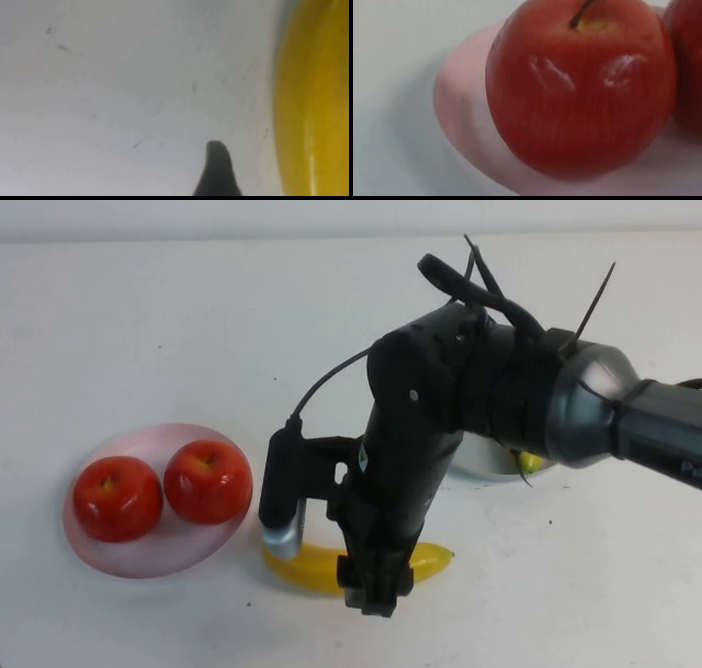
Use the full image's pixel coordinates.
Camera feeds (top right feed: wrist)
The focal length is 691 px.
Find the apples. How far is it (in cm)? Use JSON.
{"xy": [578, 78], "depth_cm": 26.4}
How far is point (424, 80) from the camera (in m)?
0.381
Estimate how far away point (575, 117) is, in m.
0.271
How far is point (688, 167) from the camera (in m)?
0.318
